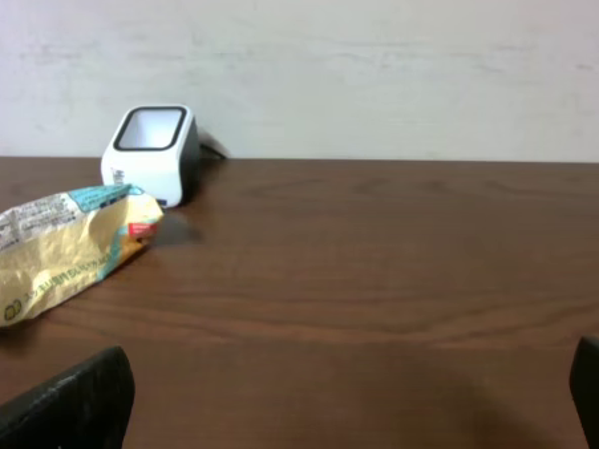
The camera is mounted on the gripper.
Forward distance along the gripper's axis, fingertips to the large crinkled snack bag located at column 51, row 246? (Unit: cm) about 23.4 centimetres
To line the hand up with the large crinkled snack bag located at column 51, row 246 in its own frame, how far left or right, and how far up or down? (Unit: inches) left: 9.4 inches, then down: 3.4 inches
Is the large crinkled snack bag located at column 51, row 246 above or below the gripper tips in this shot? above
